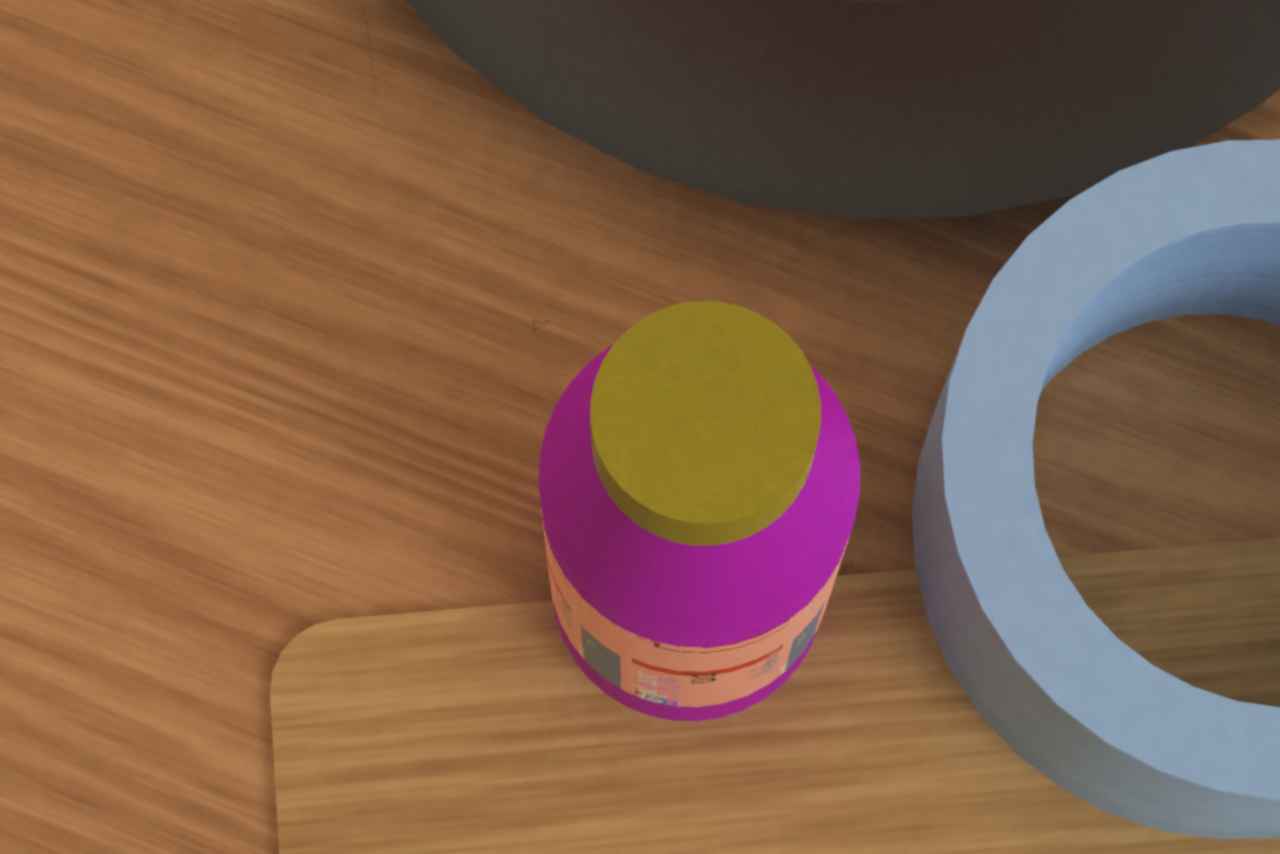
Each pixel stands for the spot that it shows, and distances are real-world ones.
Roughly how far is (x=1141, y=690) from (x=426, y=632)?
0.121 metres

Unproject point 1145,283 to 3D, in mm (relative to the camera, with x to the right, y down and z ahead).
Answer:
(82, -23, 469)

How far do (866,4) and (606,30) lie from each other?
47mm

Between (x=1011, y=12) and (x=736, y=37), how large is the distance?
4.8 centimetres

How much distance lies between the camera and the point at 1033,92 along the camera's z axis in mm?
495

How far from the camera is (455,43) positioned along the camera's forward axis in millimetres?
491

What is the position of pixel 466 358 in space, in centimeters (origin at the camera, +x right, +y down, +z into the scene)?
(-3.0, -1.2, 49.6)

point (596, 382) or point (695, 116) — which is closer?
point (596, 382)

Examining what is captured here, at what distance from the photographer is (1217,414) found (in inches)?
19.45

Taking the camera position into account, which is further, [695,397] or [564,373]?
[564,373]

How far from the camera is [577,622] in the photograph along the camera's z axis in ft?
1.445

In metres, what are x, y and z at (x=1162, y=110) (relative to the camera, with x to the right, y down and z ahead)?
(0.088, -0.053, 0.490)

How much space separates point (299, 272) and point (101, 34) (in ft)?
0.186

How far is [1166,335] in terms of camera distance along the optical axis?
19.59 inches

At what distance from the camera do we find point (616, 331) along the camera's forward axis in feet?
1.632

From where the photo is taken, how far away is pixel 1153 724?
43.0 centimetres

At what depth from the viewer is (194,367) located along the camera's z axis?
1.625 ft

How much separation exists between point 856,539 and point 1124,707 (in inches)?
2.80

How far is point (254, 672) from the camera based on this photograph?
482mm

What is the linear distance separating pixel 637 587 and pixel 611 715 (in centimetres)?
8.4
